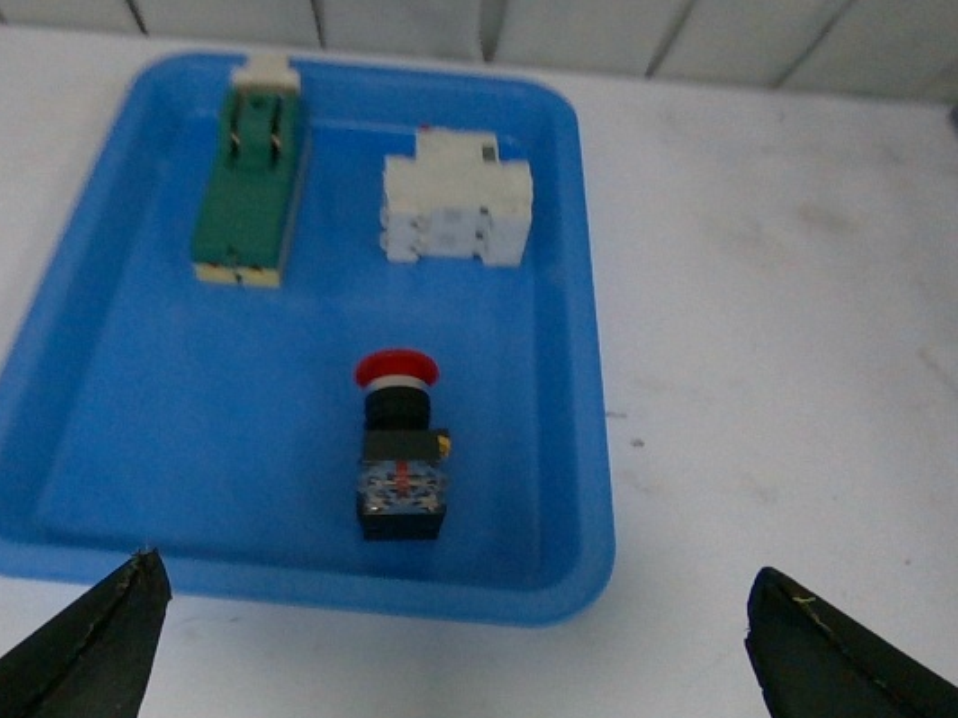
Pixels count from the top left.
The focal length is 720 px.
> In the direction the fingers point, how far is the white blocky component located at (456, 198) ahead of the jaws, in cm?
~30.3 centimetres
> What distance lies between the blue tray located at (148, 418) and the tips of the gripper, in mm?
~268 millimetres
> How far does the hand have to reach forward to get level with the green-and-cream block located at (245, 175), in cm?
~32.3 centimetres
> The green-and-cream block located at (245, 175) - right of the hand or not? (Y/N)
N
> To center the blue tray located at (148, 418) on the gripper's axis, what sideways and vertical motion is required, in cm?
left 11.9 centimetres, down 10.5 centimetres
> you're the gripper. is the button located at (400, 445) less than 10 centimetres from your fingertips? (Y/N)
N
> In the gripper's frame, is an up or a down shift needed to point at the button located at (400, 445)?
down
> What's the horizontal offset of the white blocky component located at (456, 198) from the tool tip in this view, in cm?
right 3.1 centimetres
